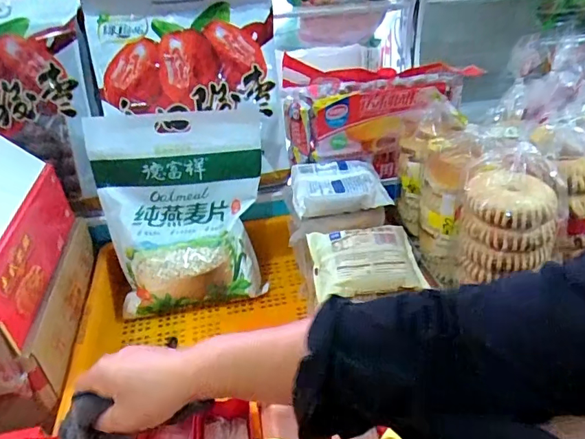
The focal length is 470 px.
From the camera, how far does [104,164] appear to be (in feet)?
2.671

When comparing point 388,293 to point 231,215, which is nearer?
point 388,293

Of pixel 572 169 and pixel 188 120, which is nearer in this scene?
pixel 572 169

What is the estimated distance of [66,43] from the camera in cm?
76.8

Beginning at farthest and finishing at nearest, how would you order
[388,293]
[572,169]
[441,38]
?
[441,38]
[388,293]
[572,169]

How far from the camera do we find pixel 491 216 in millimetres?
561

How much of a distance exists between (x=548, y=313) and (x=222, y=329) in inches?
22.88

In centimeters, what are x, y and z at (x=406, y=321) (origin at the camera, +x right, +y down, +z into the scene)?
(8.5, 7.6, 34.9)

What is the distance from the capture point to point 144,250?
0.806 metres

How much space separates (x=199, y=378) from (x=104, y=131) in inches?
21.87

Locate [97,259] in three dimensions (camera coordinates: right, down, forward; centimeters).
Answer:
(-34.3, 7.0, 84.5)

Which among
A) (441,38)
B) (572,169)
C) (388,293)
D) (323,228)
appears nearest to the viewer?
(572,169)

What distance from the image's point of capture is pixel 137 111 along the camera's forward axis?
806mm

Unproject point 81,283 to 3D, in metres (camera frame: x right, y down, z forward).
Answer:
(-0.337, 0.102, 0.768)

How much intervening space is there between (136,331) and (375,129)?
1.769 feet

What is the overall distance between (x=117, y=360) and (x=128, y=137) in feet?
1.565

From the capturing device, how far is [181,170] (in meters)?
0.819

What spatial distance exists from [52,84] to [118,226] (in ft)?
0.836

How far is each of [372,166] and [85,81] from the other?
50.5 centimetres

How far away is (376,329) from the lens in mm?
356

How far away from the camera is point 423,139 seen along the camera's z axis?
0.746 metres

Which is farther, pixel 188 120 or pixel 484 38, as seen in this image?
pixel 484 38

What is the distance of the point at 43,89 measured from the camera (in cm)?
79.1
